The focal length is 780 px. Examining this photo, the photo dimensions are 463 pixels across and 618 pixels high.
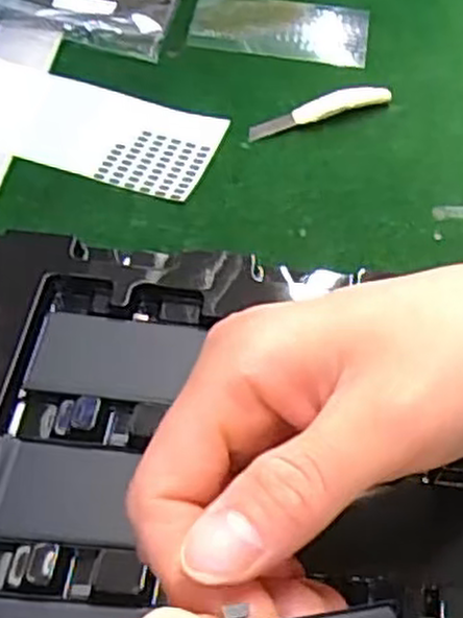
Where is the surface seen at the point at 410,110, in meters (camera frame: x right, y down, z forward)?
(0.103, -0.115, 0.447)

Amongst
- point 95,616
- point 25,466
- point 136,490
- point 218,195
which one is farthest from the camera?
point 218,195

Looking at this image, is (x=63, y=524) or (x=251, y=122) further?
(x=251, y=122)

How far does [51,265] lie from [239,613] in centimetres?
19.7

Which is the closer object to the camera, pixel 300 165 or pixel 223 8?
pixel 300 165

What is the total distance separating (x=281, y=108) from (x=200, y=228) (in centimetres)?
10.1

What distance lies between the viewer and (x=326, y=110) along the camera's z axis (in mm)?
435

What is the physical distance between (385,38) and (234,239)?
0.622 feet

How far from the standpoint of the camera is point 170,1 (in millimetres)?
491

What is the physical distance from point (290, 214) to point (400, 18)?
18.8cm

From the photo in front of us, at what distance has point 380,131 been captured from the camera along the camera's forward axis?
43.7 cm

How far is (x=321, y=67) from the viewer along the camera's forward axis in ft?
1.55

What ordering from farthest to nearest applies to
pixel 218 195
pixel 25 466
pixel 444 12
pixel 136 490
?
1. pixel 444 12
2. pixel 218 195
3. pixel 25 466
4. pixel 136 490

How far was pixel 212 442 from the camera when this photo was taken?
0.603ft

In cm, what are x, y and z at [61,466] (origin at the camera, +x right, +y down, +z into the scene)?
(-5.9, 5.5, 28.3)

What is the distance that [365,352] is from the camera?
18.5cm

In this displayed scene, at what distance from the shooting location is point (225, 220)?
39.7 cm

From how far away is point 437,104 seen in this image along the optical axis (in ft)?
1.48

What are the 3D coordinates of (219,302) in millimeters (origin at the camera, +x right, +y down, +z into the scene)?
(-4, -3, 318)

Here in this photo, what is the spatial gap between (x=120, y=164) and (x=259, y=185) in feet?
0.24

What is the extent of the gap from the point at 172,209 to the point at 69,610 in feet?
0.68

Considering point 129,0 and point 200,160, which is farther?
point 129,0

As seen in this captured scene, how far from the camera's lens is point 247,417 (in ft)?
0.62
